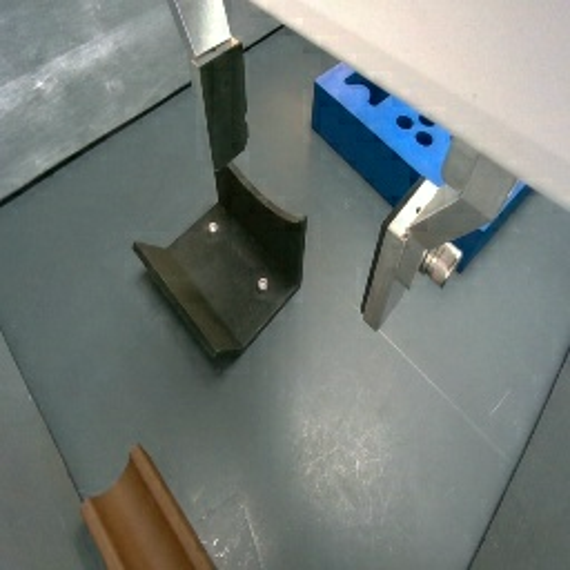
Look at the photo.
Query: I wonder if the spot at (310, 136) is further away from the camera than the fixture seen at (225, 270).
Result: yep
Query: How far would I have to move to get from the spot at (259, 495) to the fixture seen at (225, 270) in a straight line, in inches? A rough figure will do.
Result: approximately 6 in
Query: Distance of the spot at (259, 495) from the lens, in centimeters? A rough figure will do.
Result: approximately 26 cm
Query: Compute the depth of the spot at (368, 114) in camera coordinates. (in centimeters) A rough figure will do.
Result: approximately 38 cm
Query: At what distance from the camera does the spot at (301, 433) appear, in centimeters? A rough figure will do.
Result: approximately 28 cm
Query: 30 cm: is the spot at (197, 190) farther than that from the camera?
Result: yep
